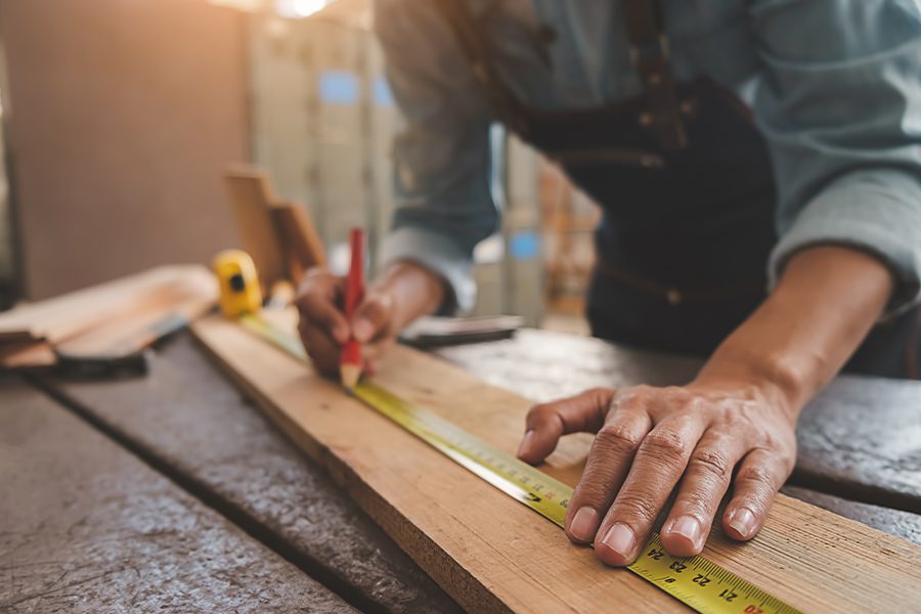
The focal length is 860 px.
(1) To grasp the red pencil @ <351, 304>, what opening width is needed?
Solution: approx. 0.9 centimeters
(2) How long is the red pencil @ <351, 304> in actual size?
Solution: approx. 13.5 centimeters
